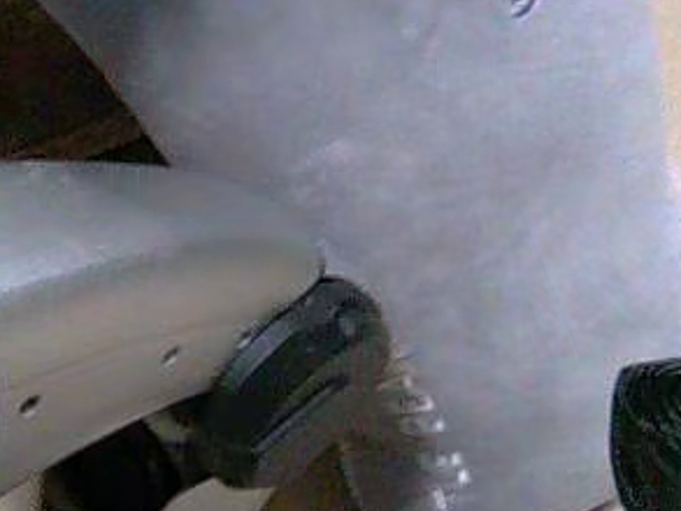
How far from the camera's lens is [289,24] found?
0.344 m

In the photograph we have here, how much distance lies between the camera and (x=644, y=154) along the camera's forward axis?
1.388ft

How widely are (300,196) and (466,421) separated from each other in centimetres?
15.4

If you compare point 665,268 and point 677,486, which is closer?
point 677,486

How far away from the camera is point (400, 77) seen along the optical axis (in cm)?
36.2

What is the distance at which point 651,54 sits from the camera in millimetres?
403

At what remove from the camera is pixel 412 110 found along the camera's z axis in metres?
0.370

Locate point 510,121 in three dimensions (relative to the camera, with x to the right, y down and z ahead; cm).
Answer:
(6.5, -5.1, 38.4)

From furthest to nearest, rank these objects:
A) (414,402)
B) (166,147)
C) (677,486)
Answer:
(414,402) → (166,147) → (677,486)

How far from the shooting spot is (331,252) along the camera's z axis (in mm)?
392

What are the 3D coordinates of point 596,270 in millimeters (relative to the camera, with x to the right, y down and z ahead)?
(115, 8, 448)

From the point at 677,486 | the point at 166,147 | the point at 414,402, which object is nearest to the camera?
the point at 677,486

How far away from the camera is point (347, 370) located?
31.5 centimetres

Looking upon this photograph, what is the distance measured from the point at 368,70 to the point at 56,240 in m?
0.167

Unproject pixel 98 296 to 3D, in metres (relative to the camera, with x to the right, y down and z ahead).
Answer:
(-0.060, 0.010, 0.228)

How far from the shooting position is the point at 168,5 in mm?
339

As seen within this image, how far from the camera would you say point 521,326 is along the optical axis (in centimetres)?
44.8

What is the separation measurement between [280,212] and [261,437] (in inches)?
2.86

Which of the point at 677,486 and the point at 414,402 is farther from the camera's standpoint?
the point at 414,402

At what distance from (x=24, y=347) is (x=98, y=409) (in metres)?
0.047

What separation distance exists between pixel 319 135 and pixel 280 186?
25 millimetres

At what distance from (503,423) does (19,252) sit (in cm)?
30.9
